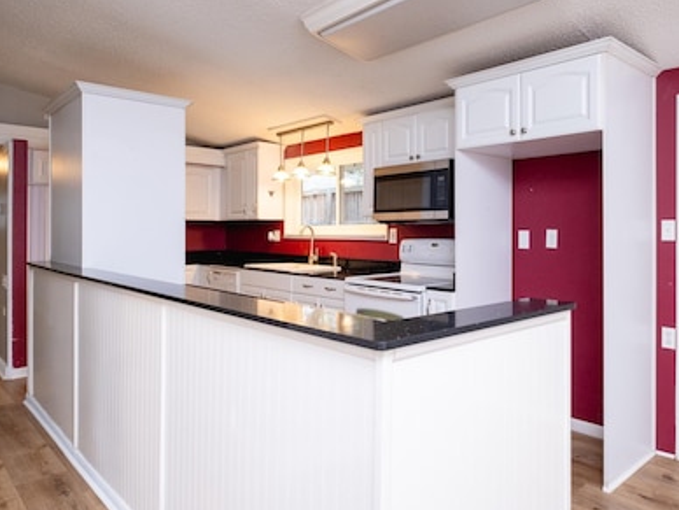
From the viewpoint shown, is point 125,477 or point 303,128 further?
point 303,128

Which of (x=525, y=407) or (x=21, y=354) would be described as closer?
(x=525, y=407)

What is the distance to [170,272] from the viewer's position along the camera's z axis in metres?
3.70

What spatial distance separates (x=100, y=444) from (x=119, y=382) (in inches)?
17.7

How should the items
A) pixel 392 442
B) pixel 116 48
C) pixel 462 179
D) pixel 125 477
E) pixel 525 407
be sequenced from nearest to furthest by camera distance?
pixel 392 442, pixel 525 407, pixel 125 477, pixel 462 179, pixel 116 48

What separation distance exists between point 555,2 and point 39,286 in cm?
349

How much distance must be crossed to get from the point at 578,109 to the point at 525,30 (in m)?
0.49

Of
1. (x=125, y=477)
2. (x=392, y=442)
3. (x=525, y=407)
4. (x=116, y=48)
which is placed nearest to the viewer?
(x=392, y=442)

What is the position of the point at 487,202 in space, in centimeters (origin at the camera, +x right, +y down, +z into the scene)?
(93, -33, 323)

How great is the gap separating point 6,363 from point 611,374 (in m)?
4.69

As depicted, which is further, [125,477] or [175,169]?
[175,169]

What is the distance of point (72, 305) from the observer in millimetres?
2995

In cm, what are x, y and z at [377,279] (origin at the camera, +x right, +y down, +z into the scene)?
(28, 17, 373)

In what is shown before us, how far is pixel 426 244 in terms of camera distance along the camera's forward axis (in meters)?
3.80

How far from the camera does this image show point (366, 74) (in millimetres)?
3485

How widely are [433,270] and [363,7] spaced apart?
1935mm

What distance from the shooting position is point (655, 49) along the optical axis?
246 centimetres

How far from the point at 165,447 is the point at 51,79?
161 inches

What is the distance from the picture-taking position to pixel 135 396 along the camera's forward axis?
225 centimetres

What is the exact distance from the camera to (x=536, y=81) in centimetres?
256

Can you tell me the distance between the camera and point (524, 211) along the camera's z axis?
3396mm

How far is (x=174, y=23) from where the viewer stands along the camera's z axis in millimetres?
3301

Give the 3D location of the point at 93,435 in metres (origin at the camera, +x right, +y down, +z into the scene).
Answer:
(-1.16, 0.86, 2.74)
